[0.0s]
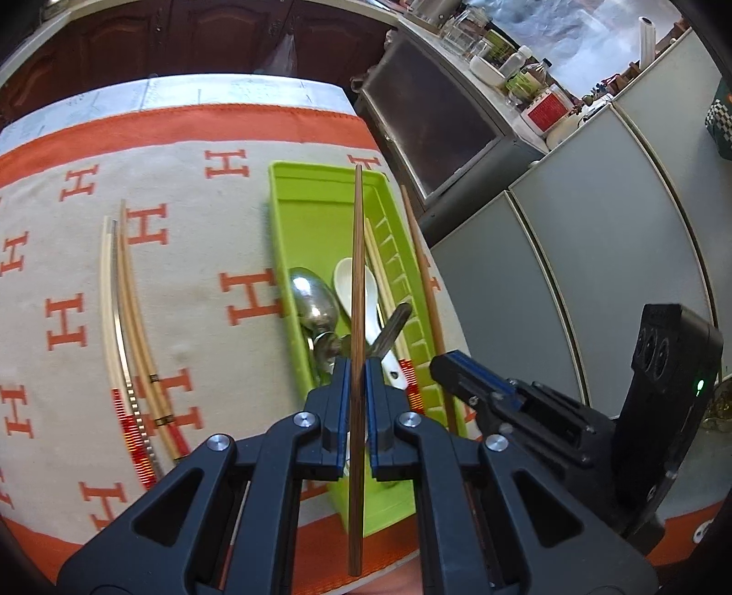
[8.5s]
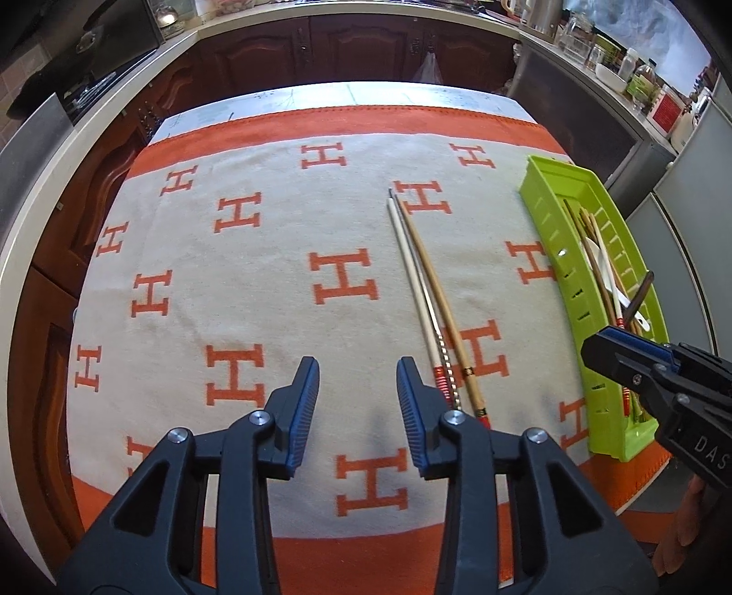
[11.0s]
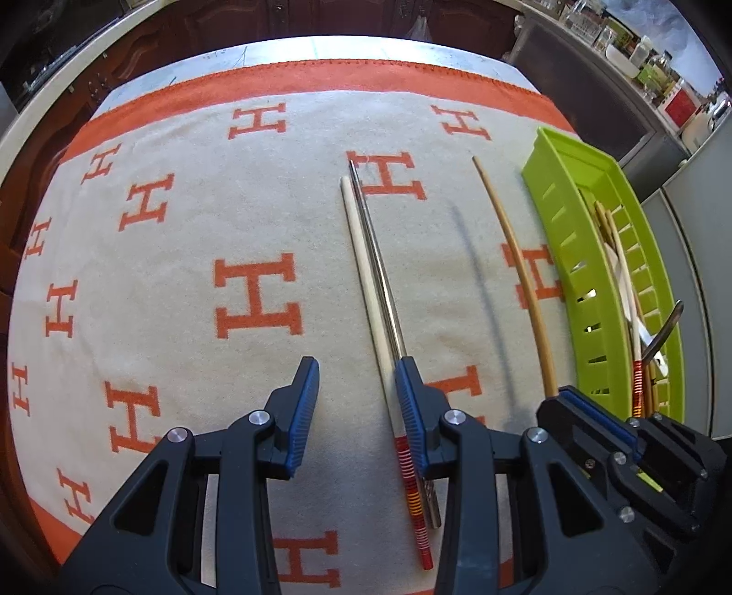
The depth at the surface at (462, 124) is 20.8 centimeters.
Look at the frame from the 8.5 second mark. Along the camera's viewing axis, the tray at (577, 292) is 18.8 centimeters out.
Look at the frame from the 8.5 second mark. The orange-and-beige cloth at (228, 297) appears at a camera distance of 20.4 centimeters.
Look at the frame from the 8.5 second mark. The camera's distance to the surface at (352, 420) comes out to 16.8 centimeters.
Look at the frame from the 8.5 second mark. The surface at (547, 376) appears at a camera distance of 18.0 centimeters.
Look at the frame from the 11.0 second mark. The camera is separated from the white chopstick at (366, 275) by 14.8 centimeters.
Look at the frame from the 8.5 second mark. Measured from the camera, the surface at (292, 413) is 8.1 centimeters away.
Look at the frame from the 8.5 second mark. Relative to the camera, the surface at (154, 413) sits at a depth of 15.9 centimeters.
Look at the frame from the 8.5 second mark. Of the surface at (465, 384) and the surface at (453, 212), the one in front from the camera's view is the surface at (465, 384).
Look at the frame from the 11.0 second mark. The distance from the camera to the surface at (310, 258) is 15.1 centimeters.
